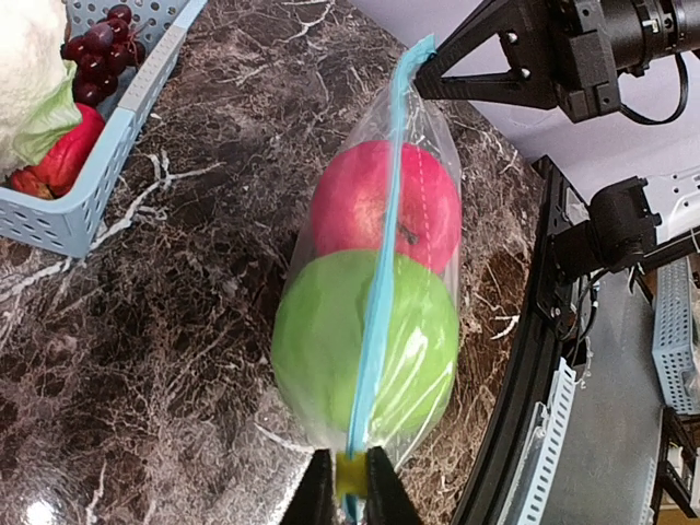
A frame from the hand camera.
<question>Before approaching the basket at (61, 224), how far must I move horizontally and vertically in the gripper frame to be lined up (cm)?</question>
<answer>Move the gripper 14 centimetres left and 5 centimetres up.</answer>
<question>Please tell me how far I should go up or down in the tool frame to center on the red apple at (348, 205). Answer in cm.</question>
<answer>Go 5 centimetres up.</answer>
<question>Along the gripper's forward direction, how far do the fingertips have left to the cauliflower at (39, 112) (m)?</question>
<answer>0.05 metres more.</answer>
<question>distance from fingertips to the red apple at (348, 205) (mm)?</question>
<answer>100 millimetres.</answer>
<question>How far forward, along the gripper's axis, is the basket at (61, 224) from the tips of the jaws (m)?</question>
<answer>0.08 metres ahead.</answer>
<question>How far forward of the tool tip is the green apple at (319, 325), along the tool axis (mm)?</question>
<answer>Around 39 millimetres to go.</answer>
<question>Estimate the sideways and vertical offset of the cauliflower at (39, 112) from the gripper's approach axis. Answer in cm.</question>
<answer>Shift 11 centimetres left and 10 centimetres up.</answer>
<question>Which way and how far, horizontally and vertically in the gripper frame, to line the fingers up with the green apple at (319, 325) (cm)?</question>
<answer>Shift 1 centimetre left and 2 centimetres up.</answer>
